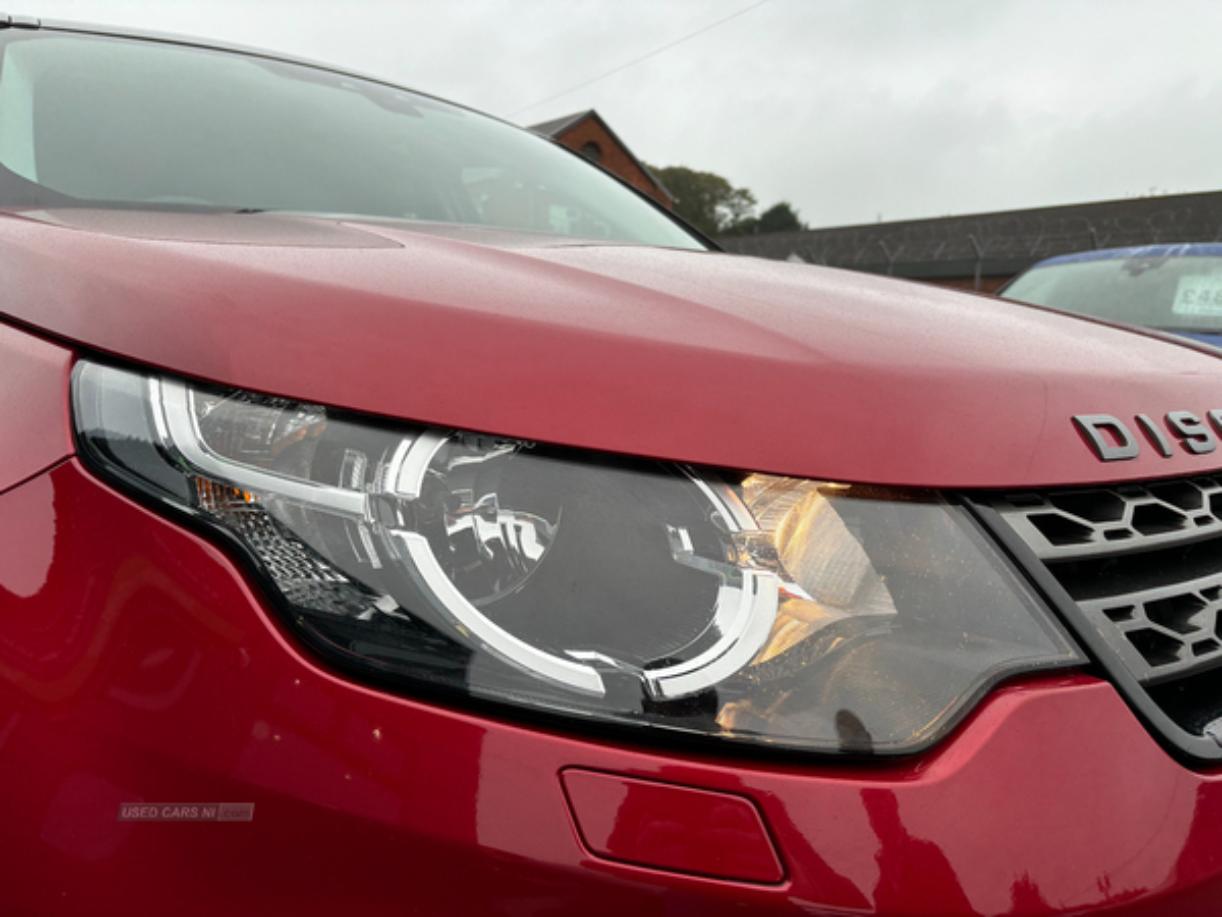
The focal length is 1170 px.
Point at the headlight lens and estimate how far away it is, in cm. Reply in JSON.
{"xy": [587, 567], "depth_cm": 62.1}
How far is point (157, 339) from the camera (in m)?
0.661
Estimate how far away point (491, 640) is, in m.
0.609
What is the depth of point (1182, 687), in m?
0.690
